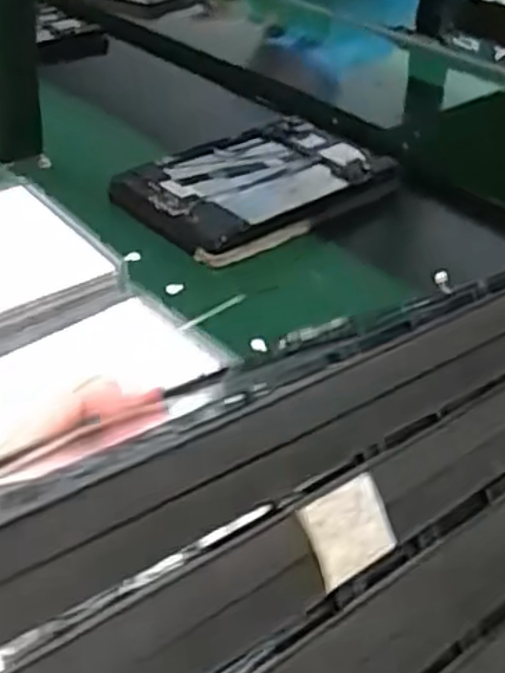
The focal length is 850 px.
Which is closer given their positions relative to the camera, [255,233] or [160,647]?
[160,647]

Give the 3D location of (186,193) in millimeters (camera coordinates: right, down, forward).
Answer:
(-57, -126, 736)

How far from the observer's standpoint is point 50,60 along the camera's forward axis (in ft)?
3.44

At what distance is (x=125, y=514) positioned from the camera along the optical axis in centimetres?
19.9

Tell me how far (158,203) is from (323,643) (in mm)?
533

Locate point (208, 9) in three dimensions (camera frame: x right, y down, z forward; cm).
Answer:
(-7.1, -53.3, 132.5)

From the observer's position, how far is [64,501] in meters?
0.19

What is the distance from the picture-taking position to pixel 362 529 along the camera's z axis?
9.24 inches

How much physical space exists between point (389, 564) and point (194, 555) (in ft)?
0.19

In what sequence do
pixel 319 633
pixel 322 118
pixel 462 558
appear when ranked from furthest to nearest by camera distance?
pixel 322 118
pixel 462 558
pixel 319 633

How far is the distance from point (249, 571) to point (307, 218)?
1.784 ft

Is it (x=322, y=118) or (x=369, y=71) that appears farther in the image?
(x=369, y=71)

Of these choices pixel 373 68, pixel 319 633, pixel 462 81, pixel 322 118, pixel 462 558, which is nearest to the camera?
pixel 319 633

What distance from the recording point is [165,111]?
1.00m

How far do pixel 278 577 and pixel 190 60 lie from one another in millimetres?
947

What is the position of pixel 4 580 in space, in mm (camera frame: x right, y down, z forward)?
(-50, 48, 183)

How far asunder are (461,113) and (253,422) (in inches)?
31.63

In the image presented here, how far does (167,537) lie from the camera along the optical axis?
8.05 inches

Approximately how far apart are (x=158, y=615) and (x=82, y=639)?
0.058 ft

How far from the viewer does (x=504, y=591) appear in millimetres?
254

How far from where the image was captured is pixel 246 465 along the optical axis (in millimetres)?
216

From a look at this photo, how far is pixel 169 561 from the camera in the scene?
204 millimetres
